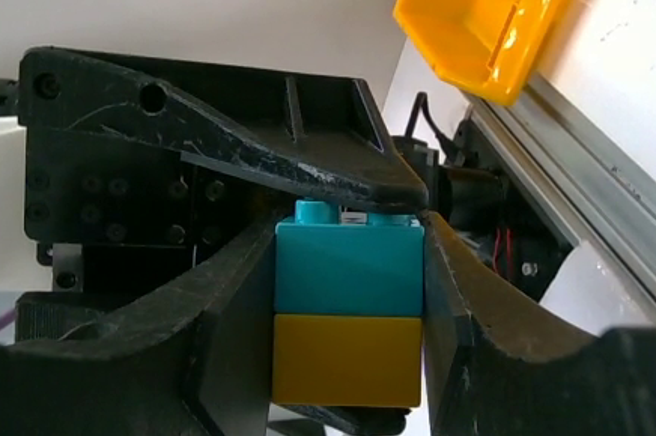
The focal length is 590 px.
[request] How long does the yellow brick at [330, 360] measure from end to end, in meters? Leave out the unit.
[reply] 0.030
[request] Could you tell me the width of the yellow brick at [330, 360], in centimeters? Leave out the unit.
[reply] 1.9
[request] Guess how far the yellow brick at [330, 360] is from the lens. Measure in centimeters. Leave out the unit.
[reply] 12.3
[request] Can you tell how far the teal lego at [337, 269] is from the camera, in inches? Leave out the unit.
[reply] 4.9
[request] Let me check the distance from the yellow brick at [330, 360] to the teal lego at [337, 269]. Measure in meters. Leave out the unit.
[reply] 0.019
